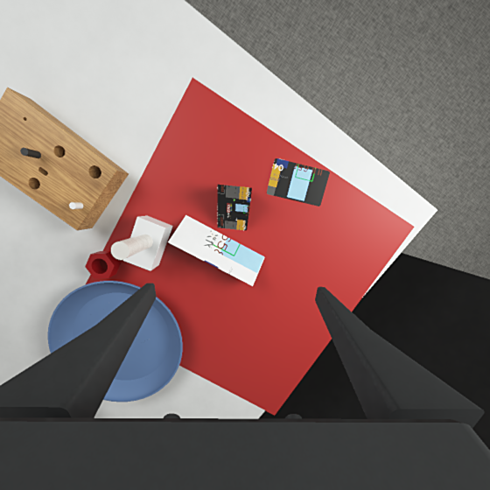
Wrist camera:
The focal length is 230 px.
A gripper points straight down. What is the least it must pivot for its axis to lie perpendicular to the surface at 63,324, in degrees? 31 degrees
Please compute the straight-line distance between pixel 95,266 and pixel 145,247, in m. 0.116 m
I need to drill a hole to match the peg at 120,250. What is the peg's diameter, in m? 0.021 m
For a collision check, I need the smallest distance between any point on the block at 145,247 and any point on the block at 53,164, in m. 0.056 m
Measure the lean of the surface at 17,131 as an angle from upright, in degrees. 90 degrees
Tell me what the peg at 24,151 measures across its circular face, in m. 0.010 m
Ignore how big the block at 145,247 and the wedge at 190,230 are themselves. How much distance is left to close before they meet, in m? 0.009 m
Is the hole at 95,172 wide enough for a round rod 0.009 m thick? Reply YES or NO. YES
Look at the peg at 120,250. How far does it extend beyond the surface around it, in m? 0.067 m
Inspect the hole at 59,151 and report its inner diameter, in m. 0.015 m
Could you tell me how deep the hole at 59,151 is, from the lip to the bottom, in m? 0.015 m
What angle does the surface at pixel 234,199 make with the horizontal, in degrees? 35 degrees
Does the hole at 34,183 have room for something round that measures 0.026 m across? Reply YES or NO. NO
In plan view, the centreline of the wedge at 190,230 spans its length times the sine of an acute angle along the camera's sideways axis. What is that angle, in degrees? 59 degrees
